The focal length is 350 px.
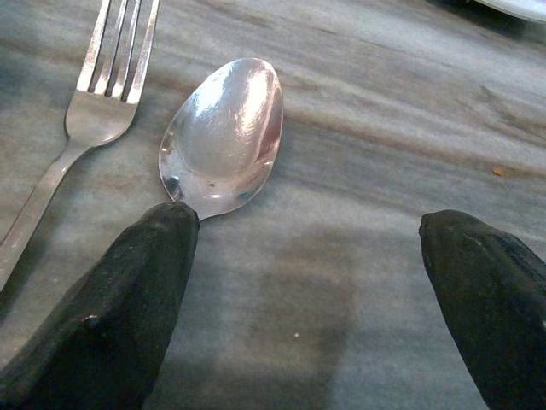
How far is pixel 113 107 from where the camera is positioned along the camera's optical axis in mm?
122

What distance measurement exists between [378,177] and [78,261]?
0.114m

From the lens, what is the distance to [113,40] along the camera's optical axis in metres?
0.141

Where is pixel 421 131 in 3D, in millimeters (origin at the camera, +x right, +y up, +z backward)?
(76, 35, -172)

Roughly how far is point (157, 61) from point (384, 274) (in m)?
0.125

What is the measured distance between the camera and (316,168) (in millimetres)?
137

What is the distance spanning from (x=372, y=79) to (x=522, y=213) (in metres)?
0.100

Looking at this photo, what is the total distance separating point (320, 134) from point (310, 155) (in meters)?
0.015

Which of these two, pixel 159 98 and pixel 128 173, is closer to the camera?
pixel 128 173

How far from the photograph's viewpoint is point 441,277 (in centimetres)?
9.0

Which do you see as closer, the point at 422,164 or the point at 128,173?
the point at 128,173

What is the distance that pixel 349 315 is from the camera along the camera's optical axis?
10.8 centimetres

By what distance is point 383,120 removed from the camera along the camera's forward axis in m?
0.168

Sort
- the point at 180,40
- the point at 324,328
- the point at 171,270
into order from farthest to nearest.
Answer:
the point at 180,40 → the point at 324,328 → the point at 171,270

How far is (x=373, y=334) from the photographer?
0.107m

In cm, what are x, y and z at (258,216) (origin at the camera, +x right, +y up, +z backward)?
(-0.4, -0.5, -11.8)

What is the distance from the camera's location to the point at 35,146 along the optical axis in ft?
0.357
